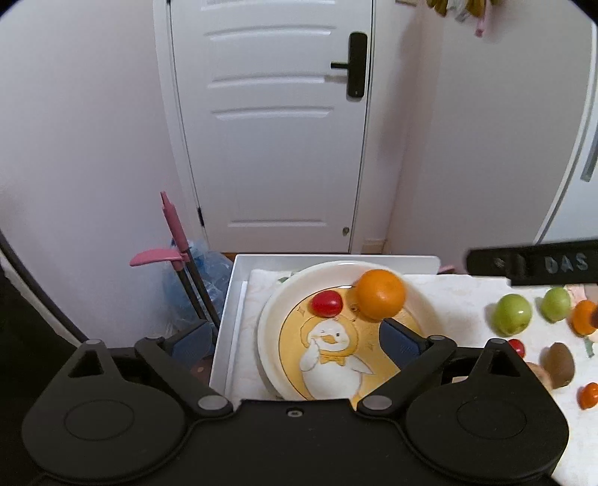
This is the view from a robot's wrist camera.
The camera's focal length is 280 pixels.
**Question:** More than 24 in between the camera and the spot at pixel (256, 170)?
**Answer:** Yep.

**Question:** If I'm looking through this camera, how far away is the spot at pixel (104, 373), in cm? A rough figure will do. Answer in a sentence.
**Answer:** The spot at pixel (104, 373) sits 7 cm from the camera.

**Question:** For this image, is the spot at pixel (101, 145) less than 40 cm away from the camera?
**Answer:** Nope.

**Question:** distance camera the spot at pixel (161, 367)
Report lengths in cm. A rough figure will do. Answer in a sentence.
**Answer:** Seen from the camera, the spot at pixel (161, 367) lies at a depth of 7 cm.

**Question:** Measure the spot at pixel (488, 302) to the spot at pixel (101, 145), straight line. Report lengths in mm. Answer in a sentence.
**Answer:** The actual distance between the spot at pixel (488, 302) and the spot at pixel (101, 145) is close to 932 mm.

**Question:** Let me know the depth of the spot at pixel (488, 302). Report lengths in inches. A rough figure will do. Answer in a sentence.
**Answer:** The spot at pixel (488, 302) has a depth from the camera of 13 in.

